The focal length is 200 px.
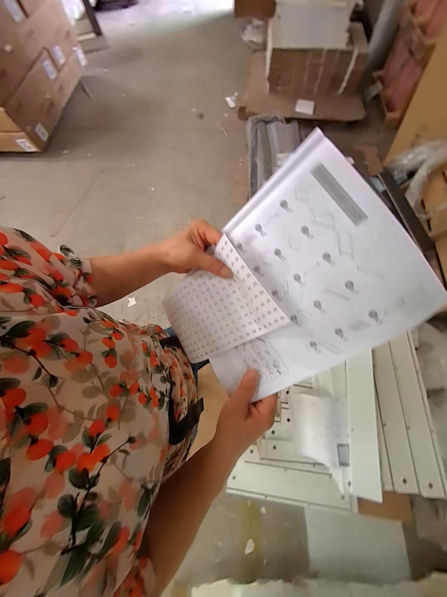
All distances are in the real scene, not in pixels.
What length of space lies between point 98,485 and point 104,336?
5.15 inches

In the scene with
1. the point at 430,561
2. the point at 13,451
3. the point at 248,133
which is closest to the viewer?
the point at 13,451

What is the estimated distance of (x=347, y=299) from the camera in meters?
0.21

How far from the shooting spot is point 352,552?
1.08 metres

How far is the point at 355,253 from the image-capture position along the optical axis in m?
0.21

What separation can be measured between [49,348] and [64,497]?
0.11 meters

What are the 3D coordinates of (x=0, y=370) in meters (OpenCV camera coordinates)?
(-0.157, 0.051, 0.138)

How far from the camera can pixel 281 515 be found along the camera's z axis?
105.5 cm

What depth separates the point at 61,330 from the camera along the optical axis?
0.604 feet

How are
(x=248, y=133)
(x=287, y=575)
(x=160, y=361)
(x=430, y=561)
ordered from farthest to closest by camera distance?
(x=248, y=133)
(x=430, y=561)
(x=287, y=575)
(x=160, y=361)

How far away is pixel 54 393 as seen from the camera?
0.519 feet

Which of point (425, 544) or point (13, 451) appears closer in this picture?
point (13, 451)

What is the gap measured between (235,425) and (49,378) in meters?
0.21

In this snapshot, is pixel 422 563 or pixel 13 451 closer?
pixel 13 451

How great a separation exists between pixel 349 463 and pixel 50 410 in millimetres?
870

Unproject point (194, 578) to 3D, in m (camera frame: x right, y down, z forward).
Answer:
(-0.137, 1.337, 0.942)

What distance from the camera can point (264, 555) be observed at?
3.147 feet

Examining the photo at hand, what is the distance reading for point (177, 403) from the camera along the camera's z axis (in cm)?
33.8

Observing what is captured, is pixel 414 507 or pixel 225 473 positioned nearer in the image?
pixel 225 473

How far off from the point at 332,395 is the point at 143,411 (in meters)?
0.73

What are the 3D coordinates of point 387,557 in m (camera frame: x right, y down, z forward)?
(0.864, 1.363, 1.039)

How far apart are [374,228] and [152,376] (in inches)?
12.03

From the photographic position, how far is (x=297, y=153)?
21.3cm
